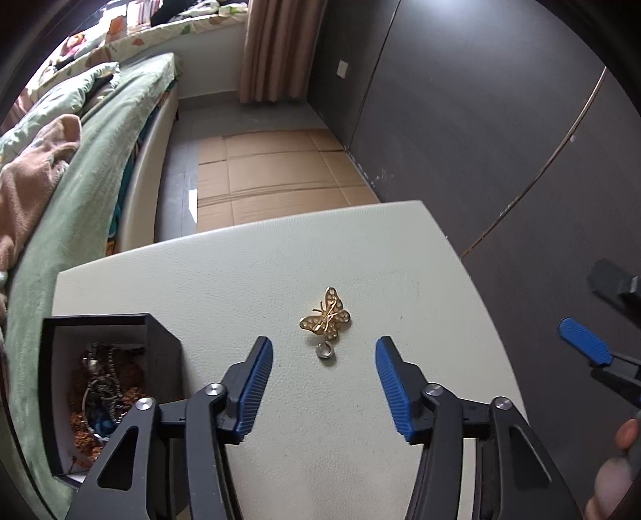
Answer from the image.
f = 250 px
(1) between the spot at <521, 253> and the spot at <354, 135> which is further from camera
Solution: The spot at <354, 135>
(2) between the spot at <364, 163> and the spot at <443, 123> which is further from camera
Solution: The spot at <364, 163>
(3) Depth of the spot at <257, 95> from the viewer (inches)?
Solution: 42.9 inches
